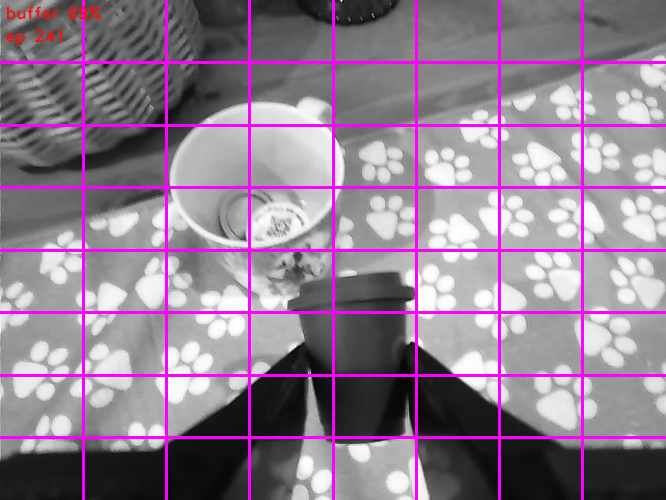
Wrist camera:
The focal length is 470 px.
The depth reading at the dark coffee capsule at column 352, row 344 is 4.4 inches.
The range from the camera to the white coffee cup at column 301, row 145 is 9.9 inches.
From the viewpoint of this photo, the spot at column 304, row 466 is 9.4 inches away.
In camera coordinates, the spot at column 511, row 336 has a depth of 10.4 inches.
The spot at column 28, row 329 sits 10.8 inches from the camera.
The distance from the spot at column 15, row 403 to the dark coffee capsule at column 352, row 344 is 9.3 inches.
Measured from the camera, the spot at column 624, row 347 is 10.2 inches away.
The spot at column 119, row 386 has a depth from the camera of 10.1 inches.
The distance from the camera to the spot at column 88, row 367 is 10.1 inches.
